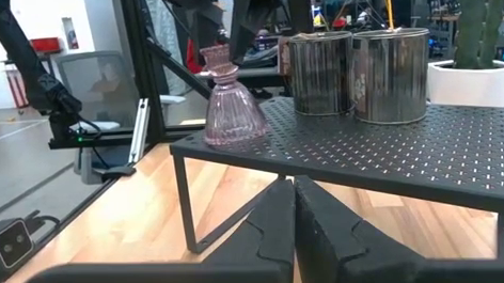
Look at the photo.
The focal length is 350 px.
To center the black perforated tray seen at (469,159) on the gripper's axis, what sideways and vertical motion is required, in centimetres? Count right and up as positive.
(+14.6, -5.6)
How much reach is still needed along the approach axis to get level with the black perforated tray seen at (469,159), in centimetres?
14.1
